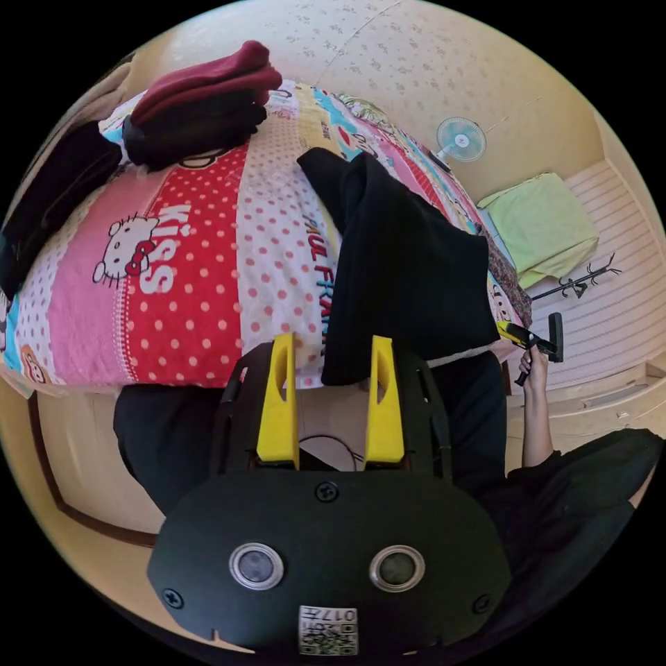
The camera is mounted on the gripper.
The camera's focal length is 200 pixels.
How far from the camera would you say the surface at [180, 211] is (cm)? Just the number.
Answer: 12.9
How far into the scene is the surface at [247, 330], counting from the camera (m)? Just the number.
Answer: 0.152
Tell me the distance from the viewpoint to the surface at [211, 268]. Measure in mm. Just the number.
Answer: 139
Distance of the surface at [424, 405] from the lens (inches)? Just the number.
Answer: 3.1
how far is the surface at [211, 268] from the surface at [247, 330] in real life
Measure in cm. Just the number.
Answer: 6.3
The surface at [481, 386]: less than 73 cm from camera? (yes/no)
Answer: yes
